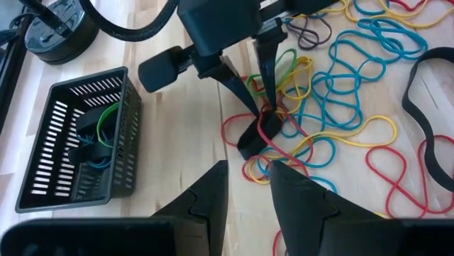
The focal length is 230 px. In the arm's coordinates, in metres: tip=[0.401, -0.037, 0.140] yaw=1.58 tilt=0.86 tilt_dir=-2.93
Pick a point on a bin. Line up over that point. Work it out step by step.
Bin: at (78, 142)
Spot straight below the gripper: (272, 211)
Gap right in the image ≈ -0.241 m
Gap up in the image ≈ 0.092 m
Image right, in the arm's axes = (cos(yaw), sin(yaw)) = (cos(1.58), sin(1.58)) = (-0.009, 1.000)
Image up, in the arm's axes = (-sin(yaw), cos(yaw)) = (-1.000, -0.009)
Move = gap right × image right + gap up × image up = -0.241 × (-0.009, 1.000) + 0.092 × (-1.000, -0.009) = (-0.090, -0.242) m
New position = tip + move = (0.401, -0.037) + (-0.090, -0.242) = (0.311, -0.279) m
Length of the move = √((-0.090)² + (-0.242)²) = 0.258 m
Lined up to begin with (within 0.02 m)? 0.258 ≥ 0.02, so no
